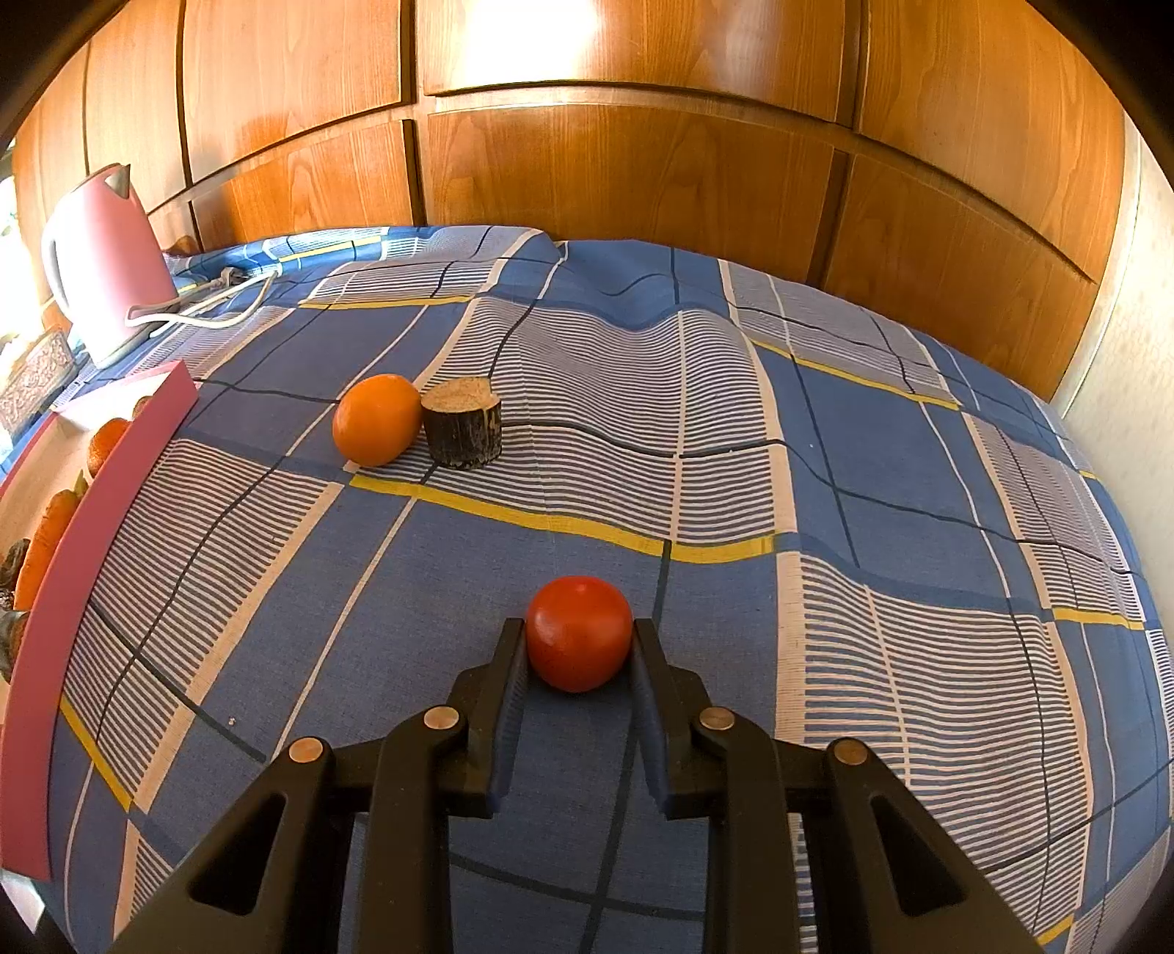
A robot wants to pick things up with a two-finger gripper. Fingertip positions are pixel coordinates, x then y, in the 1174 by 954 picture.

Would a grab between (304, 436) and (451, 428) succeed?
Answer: No

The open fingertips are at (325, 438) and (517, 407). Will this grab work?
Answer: Yes

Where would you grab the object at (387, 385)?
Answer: [[323, 447], [521, 426]]

